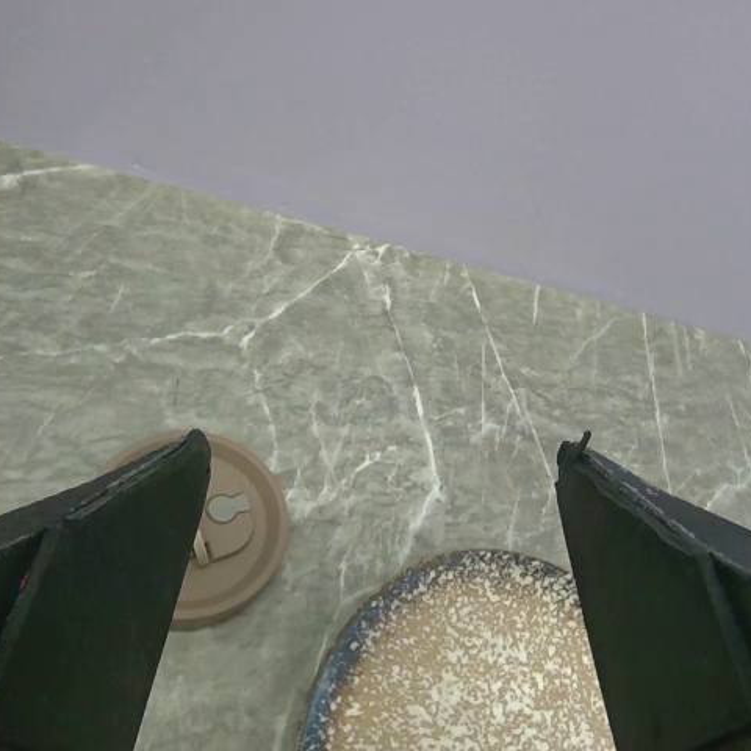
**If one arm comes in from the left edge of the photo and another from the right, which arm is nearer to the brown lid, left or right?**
left

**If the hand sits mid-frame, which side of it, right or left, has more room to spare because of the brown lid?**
right

